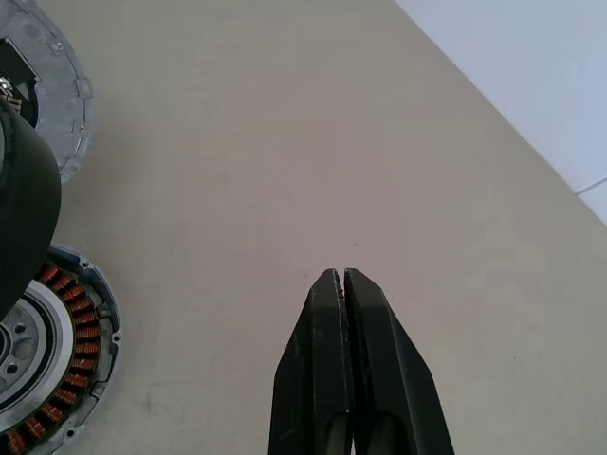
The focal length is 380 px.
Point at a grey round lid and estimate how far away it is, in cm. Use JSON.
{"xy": [63, 94], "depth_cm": 15.4}
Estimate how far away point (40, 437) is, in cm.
14.5
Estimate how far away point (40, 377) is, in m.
0.151
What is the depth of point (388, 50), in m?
0.417
